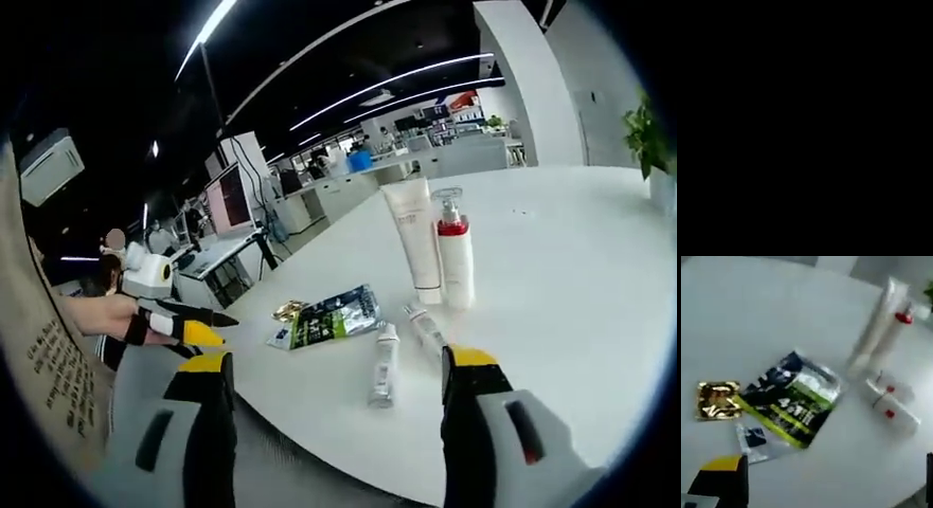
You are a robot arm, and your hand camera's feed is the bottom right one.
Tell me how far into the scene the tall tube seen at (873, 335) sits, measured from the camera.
~12.7 in
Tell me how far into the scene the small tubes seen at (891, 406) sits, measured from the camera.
~10.8 in
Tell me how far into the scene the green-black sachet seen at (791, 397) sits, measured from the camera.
~10.4 in
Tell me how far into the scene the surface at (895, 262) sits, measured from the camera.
~92.3 in
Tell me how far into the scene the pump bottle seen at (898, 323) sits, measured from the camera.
~12.4 in
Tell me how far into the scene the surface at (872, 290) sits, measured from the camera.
~39.1 in
